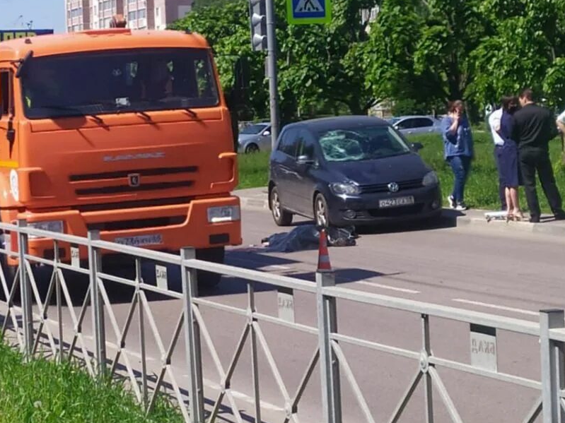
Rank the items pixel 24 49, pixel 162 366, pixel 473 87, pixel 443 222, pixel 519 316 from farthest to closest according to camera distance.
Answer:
pixel 473 87
pixel 443 222
pixel 24 49
pixel 519 316
pixel 162 366

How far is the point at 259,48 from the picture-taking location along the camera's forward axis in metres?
25.4

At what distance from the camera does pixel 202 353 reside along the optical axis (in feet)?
21.7

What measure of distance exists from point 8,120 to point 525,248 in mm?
6892

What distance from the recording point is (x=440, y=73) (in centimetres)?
4272

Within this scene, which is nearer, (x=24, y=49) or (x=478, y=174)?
(x=24, y=49)

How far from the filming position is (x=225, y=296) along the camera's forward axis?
20.9 feet

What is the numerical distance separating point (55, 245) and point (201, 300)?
2.30 metres

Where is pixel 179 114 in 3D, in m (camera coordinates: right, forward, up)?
(-1.01, 13.57, 0.95)

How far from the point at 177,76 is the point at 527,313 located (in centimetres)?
442

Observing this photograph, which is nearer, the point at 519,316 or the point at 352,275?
the point at 519,316

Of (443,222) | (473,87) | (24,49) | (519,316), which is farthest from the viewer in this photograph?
(473,87)

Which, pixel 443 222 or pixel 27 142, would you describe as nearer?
pixel 27 142

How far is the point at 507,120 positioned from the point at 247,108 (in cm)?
570

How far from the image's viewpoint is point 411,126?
2369 inches

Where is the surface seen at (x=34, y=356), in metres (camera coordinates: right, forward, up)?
(-1.59, 8.86, -0.93)

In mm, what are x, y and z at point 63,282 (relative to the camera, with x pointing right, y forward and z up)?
(-1310, 8288, -428)

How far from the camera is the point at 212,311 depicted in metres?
6.45

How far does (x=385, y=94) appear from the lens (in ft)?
141

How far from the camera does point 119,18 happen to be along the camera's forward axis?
15204mm

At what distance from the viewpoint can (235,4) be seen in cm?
6604

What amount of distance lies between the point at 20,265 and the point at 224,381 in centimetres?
340

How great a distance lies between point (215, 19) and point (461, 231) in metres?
45.7
